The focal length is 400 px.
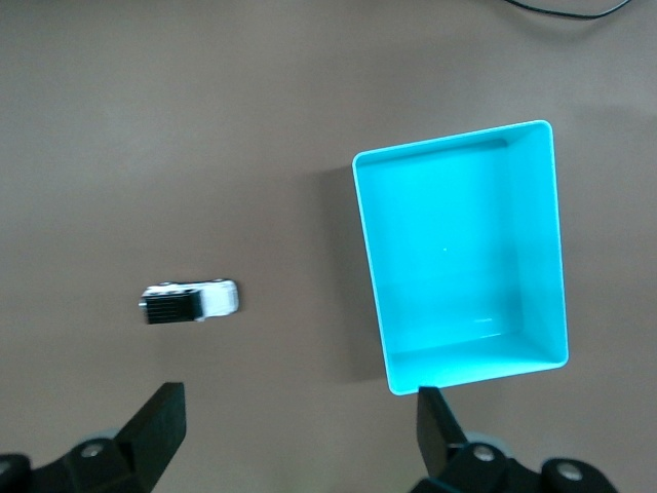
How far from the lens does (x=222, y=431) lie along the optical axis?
64.0 cm

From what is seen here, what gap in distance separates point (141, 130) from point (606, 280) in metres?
0.728

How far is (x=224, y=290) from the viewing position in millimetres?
577

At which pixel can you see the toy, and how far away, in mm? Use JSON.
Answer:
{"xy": [191, 302], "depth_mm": 560}

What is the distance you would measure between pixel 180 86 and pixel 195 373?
1.404 feet

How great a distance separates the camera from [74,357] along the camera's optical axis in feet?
2.017

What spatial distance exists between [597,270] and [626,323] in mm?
101

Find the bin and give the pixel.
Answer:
[376, 277]

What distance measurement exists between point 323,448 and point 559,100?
2.106 feet

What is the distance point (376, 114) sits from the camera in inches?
22.07

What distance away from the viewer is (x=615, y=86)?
558 mm

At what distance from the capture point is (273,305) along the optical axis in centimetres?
60.6

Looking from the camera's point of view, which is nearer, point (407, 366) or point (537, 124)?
point (537, 124)

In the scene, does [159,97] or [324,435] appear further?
[324,435]

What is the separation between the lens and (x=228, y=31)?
1.767 feet

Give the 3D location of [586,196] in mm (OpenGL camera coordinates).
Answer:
(380, 76, -584)

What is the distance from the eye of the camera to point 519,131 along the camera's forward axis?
493mm

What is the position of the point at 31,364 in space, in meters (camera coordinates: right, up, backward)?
(-0.468, -0.181, -0.615)
